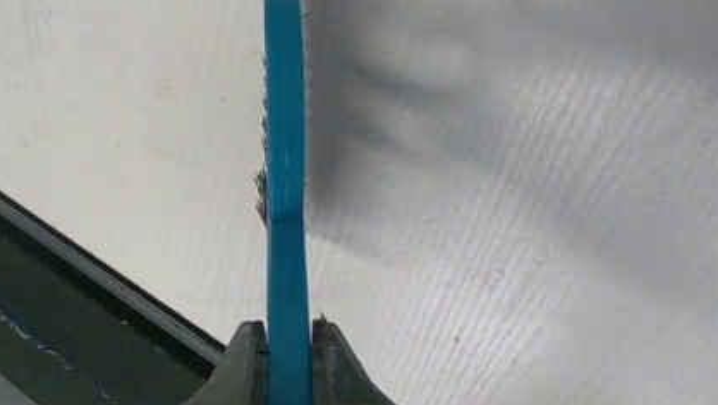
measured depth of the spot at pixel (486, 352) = 0.258 m
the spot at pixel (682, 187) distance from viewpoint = 0.202 m
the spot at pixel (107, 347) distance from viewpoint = 0.385 m
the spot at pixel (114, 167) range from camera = 0.313 m
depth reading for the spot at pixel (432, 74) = 0.223 m
